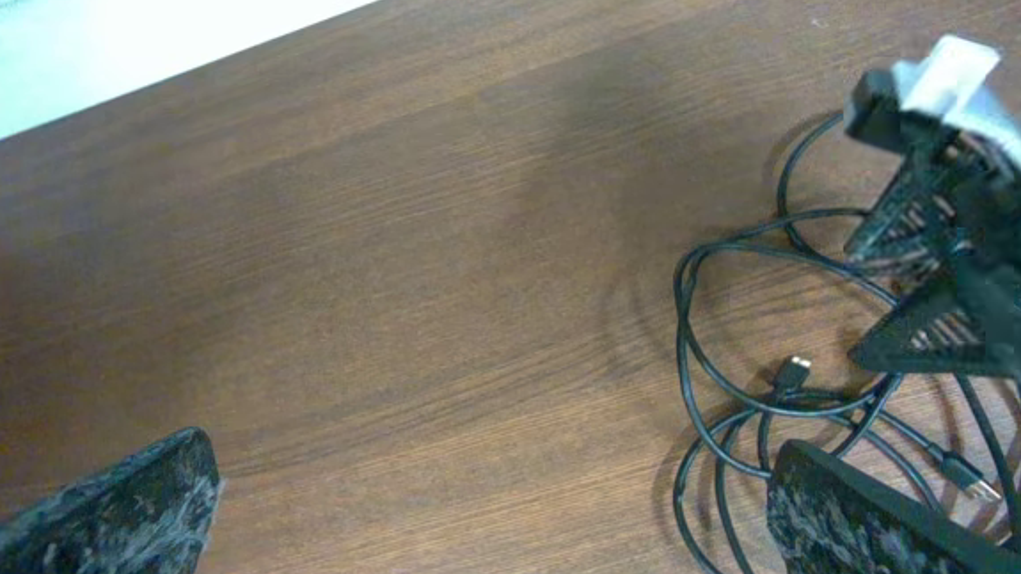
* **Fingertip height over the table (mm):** 315
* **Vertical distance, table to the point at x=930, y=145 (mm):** 166
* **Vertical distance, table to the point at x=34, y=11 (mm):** 108
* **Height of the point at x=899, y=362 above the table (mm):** 103
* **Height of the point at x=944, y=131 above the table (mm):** 170
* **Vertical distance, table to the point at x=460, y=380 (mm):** 0
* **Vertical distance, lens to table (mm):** 414
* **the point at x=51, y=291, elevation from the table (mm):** 0
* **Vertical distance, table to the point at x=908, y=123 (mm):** 170
